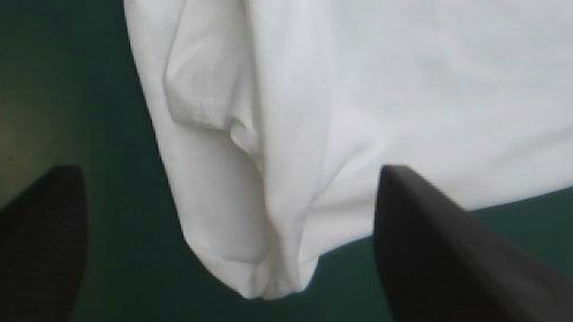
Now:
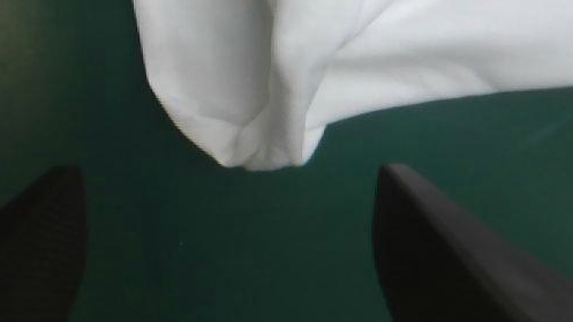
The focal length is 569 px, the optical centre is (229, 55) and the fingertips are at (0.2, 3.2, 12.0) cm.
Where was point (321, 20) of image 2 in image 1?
[294, 184]
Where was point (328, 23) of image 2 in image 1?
[299, 186]
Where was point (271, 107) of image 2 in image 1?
[273, 249]
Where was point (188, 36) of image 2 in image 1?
[209, 201]
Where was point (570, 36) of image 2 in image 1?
[479, 171]
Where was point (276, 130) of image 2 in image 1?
[278, 267]
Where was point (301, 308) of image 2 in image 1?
out of view
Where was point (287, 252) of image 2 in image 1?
out of view
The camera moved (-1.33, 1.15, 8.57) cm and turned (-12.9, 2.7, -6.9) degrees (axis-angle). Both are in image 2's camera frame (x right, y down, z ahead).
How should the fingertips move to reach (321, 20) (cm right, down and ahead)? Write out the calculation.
Match in image 1: (294, 184)
Lens distortion: small
Corrected for the turn = (294, 184) rotated by (12.9, -2.7, 6.9) degrees = (258, 59)
Disparity in x = 258 - 321 = -63 px
Pixels from centre = 258 - 229 = 29 px
Depth = (focal length * move right - pixels from centre * move ahead) / disparity = (569 * (-1.33) - 29 * 8.57) / (-63) = (-756.77 - 248.53) / (-63) = -1005.3 / (-63) = 16.0 cm
Right of the camera = (x - centre x) * depth / focal length = (321 - 229) * 16.0 / 569 = 2.6 cm
Down from the camera = (y - centre y) * depth / focal length = (20 - 55) * 16.0 / 569 = -1.0 cm
From the fingertips = (right, down, depth) - fingertips = (2.6, -1.0, 16.0) - (0.2, 3.2, 12.0) = (2.4, -4.2, 4.0) cm
Would the fingertips close on that exact spot? no
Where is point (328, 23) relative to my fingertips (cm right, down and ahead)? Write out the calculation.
Match in image 1: (299, 186)
Lens distortion: small
Corrected for the turn = (299, 186) rotated by (12.9, -2.7, 6.9) degrees = (262, 61)
Disparity in x = 262 - 328 = -66 px
Pixels from centre = 262 - 229 = 33 px
Depth = (focal length * move right - pixels from centre * move ahead) / disparity = (569 * (-1.33) - 33 * 8.57) / (-66) = (-756.77 - 282.81) / (-66) = -1039.58 / (-66) = 15.8 cm
Right of the camera = (x - centre x) * depth / focal length = (328 - 229) * 15.8 / 569 = 2.7 cm
Down from the camera = (y - centre y) * depth / focal length = (23 - 55) * 15.8 / 569 = -0.9 cm
From the fingertips = (right, down, depth) - fingertips = (2.7, -0.9, 15.8) - (0.2, 3.2, 12.0) = (2.5, -4.1, 3.8) cm
Would the fingertips close on that exact spot? no
